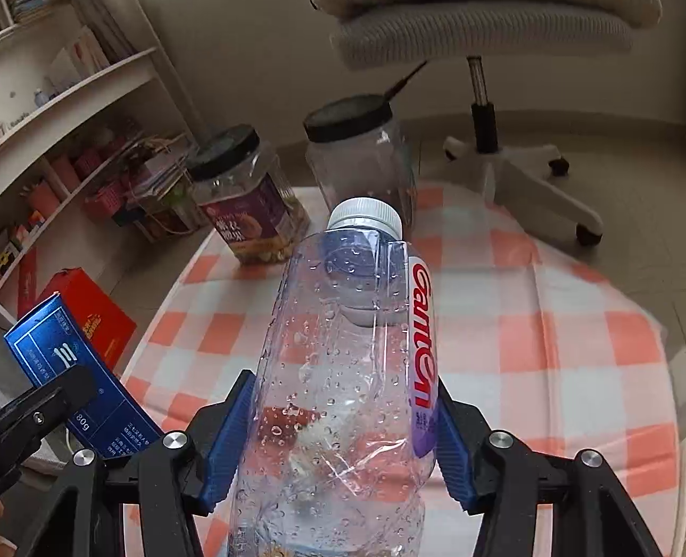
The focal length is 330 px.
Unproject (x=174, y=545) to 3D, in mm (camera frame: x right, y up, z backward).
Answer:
(-30, -46, -37)

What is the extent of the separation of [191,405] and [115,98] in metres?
1.12

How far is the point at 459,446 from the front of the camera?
7.0 centimetres

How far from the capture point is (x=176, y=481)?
58 mm

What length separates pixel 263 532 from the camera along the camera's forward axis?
59mm

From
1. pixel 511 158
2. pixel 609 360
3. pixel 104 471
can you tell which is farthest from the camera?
pixel 511 158

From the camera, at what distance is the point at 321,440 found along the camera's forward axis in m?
0.07

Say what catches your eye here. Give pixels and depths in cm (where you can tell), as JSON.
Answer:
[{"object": "crumpled clear water bottle", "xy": [346, 374]}, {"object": "blue box", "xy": [111, 414], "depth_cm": 12.2}]

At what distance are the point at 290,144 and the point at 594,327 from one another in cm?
128.6

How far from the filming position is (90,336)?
30.18 inches

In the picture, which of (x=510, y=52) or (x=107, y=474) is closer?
(x=107, y=474)

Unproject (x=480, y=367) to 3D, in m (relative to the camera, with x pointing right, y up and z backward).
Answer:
(0.115, -0.073, -0.251)

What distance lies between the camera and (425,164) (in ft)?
3.33

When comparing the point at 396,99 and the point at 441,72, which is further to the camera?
the point at 396,99

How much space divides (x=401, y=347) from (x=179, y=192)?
127.6 centimetres

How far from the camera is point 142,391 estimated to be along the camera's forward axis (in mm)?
349

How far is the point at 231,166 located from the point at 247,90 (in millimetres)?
1021

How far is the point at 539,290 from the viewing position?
0.27 meters
